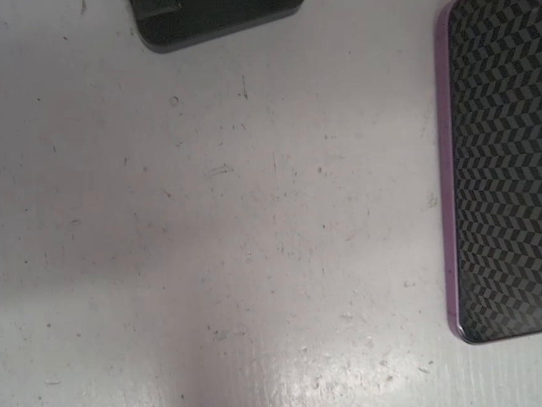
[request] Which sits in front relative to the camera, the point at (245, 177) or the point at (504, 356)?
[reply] the point at (245, 177)
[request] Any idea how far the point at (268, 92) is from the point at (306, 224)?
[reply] 5.6 cm
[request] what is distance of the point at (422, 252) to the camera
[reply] 20.1 cm
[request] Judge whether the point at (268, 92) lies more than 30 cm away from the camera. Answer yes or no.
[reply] no
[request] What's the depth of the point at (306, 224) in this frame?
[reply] 19.0 cm
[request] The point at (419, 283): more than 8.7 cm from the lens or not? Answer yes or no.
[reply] yes
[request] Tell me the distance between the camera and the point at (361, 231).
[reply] 19.5 cm
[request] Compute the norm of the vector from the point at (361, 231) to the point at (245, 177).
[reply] 5.8 cm
